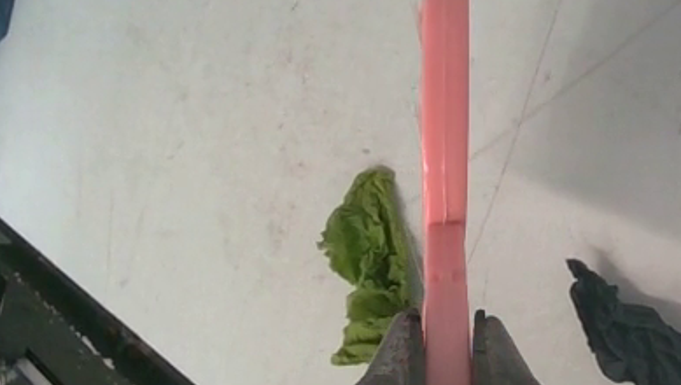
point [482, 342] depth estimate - 0.124m
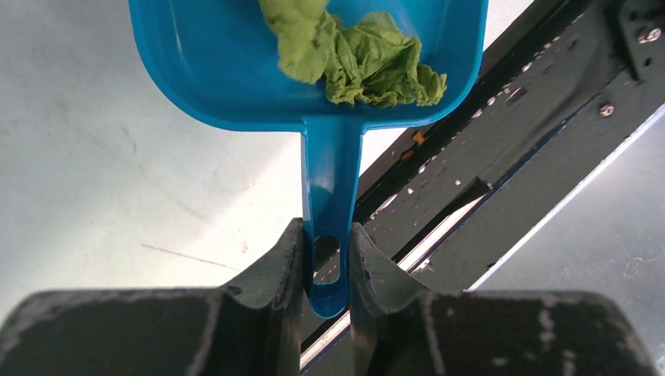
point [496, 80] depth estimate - 0.232m
